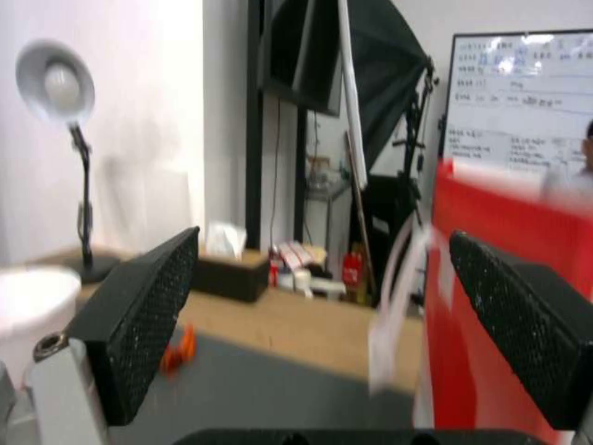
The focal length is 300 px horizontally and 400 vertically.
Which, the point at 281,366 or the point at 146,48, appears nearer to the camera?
the point at 281,366

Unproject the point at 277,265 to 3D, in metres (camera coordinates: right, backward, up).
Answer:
(-0.091, -1.266, -0.136)

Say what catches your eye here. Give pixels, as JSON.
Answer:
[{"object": "bag", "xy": [454, 346]}]

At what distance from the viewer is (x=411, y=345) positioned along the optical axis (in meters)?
0.670

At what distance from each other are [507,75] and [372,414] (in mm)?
2383

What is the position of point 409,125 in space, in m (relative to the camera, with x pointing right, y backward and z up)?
(0.666, -1.804, 0.437)

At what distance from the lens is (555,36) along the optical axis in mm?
2047

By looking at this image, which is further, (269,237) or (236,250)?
(269,237)

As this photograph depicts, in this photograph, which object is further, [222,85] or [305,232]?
[305,232]

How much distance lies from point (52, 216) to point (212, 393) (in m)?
0.876

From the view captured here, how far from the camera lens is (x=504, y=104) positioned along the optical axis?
2.174 metres

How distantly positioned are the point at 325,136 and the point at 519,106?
1.458 meters

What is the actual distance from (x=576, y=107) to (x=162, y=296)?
111.57 inches

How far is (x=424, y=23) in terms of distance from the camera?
232.1cm

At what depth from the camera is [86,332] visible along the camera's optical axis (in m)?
0.072

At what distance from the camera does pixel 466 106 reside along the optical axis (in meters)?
2.241

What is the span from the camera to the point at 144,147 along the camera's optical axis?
863 millimetres

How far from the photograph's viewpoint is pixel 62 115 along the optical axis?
1.953 feet
